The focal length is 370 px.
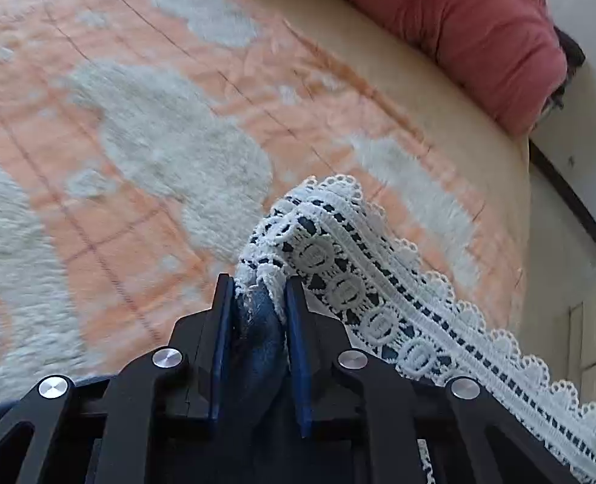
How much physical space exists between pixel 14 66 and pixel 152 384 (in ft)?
0.831

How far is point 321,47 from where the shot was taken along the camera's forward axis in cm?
34.0

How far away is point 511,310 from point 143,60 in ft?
1.175

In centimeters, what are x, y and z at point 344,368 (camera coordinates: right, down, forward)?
(1.1, 2.8, 7.9)

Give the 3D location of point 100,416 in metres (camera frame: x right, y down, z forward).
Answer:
(-0.039, 0.037, 0.062)

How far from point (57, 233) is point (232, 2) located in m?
0.327

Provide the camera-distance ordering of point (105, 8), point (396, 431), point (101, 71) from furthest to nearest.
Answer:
point (105, 8) > point (101, 71) > point (396, 431)

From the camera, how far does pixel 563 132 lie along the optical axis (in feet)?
5.688

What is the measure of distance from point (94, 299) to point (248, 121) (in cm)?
16.2

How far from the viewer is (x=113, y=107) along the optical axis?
20.6cm

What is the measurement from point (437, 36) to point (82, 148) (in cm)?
52.0

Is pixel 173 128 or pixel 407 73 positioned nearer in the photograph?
pixel 173 128

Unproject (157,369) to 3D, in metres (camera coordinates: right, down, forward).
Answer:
(-0.029, 0.028, 0.073)

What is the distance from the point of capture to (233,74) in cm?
27.3

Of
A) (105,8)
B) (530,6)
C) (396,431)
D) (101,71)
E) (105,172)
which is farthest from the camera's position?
(530,6)

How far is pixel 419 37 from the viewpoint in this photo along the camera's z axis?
50.1 cm

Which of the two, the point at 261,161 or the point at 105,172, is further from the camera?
the point at 261,161

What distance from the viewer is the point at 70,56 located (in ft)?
0.690

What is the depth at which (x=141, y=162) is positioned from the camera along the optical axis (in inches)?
7.71

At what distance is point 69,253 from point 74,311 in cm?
3.0

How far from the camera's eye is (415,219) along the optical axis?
0.252 metres

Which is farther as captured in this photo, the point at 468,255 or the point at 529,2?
the point at 529,2

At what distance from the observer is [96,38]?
0.230 metres
